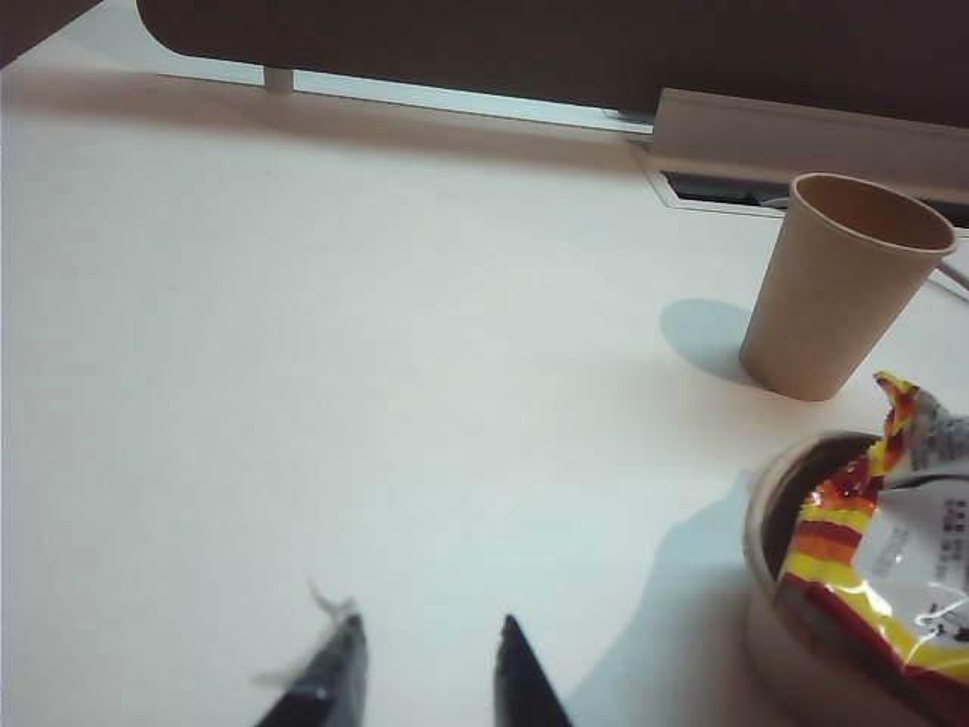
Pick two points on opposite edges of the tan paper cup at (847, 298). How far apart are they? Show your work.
Physical size ~ 10.9 cm
Opposite edges: (816, 399), (882, 186)
Size in pixels = sqrt((882 - 816)**2 + (399 - 186)**2) = 223 px
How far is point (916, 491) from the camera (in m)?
0.182
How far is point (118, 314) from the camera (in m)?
0.322
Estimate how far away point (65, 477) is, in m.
0.247
